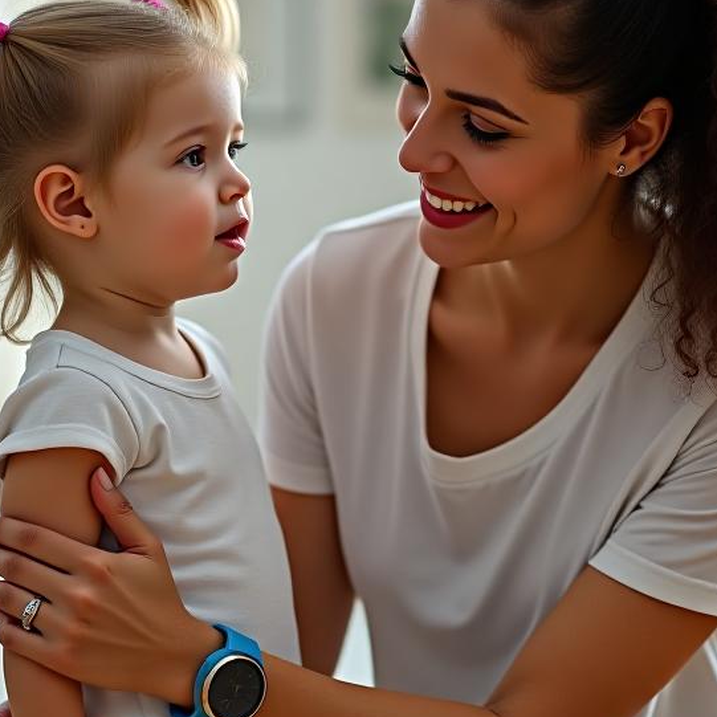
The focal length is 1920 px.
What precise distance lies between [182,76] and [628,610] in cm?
57

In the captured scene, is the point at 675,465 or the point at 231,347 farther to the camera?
the point at 231,347

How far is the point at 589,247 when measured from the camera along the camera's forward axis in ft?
5.81

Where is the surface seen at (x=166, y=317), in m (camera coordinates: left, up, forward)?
(0.16, 0.03, 1.58)

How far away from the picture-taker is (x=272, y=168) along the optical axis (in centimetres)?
663

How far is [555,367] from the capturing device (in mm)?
1781

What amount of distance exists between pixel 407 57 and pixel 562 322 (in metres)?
0.30

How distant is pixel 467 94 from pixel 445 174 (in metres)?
0.07

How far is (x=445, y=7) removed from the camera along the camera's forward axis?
5.31ft

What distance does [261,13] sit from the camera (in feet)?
21.9

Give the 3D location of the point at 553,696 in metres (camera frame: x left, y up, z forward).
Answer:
(-0.16, -0.28, 1.60)

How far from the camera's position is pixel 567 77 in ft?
5.23

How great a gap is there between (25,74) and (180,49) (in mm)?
123

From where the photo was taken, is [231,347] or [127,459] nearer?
[127,459]

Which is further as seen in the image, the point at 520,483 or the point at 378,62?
the point at 378,62

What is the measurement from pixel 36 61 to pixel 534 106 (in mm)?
410

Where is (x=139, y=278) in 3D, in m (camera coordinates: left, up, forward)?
(0.17, 0.06, 1.52)

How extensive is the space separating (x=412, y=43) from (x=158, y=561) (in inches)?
19.9

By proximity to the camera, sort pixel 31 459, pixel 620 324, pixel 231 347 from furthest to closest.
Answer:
pixel 231 347, pixel 620 324, pixel 31 459

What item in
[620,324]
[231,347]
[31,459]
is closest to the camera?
[31,459]

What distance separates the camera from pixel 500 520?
176 centimetres

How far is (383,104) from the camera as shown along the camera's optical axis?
270 inches

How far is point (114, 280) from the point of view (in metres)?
1.52
